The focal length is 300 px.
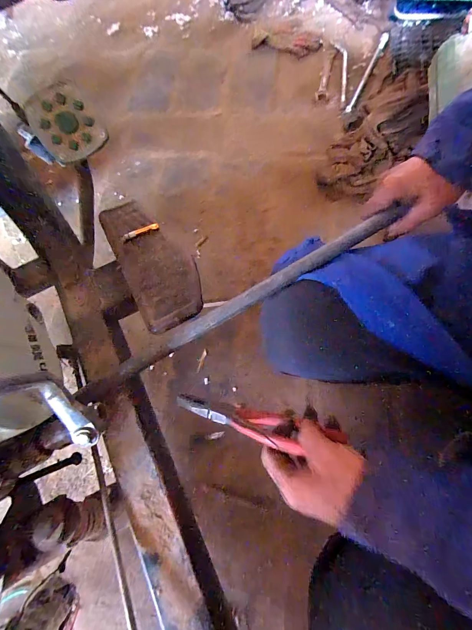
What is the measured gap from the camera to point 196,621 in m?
0.283

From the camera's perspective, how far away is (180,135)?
0.821 meters

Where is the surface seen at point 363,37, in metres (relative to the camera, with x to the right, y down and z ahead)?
(0.445, -0.966, 1.051)

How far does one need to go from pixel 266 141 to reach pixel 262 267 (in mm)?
411

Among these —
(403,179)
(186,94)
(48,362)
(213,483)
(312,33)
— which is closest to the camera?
(48,362)

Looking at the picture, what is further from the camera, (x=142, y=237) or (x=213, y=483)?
(x=213, y=483)

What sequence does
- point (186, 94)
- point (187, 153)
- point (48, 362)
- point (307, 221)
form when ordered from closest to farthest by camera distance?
point (48, 362)
point (307, 221)
point (187, 153)
point (186, 94)

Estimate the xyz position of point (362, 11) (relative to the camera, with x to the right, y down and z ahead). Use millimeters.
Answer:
(467, -1120, 1113)

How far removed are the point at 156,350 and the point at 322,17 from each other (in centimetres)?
139.8

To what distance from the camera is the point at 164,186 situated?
751 mm

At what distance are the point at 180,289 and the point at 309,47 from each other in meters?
1.122

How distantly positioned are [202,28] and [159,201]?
0.751 metres

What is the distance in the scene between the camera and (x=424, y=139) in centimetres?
36.7

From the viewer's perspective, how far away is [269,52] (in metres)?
0.982

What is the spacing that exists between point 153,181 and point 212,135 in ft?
0.700

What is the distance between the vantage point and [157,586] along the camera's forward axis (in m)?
0.291

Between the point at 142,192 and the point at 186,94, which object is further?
the point at 186,94

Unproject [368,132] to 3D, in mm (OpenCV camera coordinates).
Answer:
(325, -446, 737)

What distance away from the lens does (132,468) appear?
0.331 metres

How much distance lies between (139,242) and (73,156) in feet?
0.415

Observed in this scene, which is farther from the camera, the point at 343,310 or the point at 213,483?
the point at 213,483

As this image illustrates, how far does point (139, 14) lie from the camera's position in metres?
1.003

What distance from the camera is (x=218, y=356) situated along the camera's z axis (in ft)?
2.025
